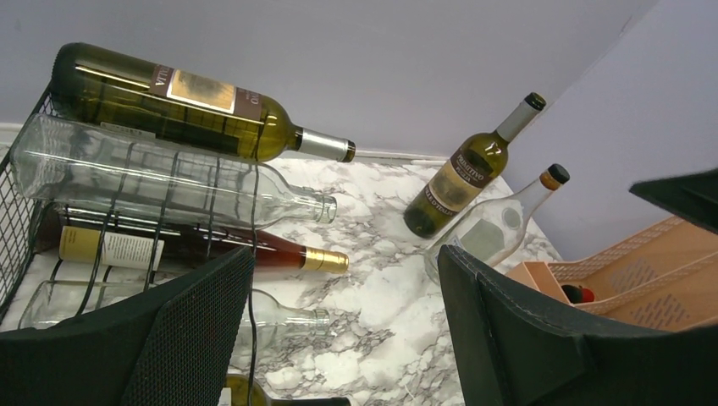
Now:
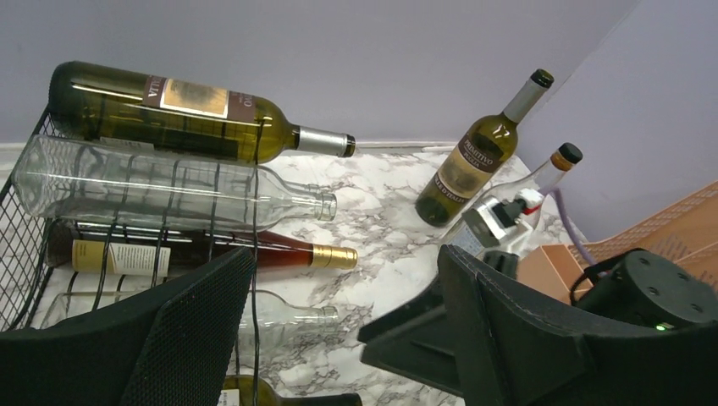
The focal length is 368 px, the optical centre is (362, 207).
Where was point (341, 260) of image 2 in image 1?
[332, 265]
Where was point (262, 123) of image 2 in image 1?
[265, 122]
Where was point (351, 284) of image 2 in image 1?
[340, 289]
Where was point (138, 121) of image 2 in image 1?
[138, 109]
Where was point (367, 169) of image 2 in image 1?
[358, 177]
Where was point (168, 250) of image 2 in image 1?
[161, 243]
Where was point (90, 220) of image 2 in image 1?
[82, 206]
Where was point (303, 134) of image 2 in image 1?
[305, 136]
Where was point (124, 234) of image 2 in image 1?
[115, 223]
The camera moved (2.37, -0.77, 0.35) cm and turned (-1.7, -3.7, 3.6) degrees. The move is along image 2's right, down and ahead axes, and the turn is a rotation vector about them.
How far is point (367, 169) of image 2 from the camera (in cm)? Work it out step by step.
In image 1: (358, 177)
Lens distortion: small
Without the rotation = (358, 177) rotated by (1.7, 3.7, -3.6) degrees = (380, 166)
Parallax in x = 380 - 367 = 13 px
Pixels from centre = 380 - 362 = 18 px
Depth = (focal length × move right - pixels from centre × move ahead) / parallax = (368 × 2.37 - 18 × 0.35) / 13 = (872.16 - 6.3) / 13 = 865.86 / 13 = 66.6 cm
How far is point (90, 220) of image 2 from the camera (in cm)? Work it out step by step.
In image 1: (82, 206)
Lens distortion: small
Without the rotation = (82, 206) rotated by (1.7, 3.7, -3.6) degrees = (118, 211)
Parallax in x = 118 - 90 = 28 px
Pixels from centre = 118 - 362 = -244 px
Depth = (focal length × move right - pixels from centre × move ahead) / parallax = (368 × 2.37 - (-244) × 0.35) / 28 = (872.16 - (-85.4)) / 28 = 957.56 / 28 = 34.2 cm
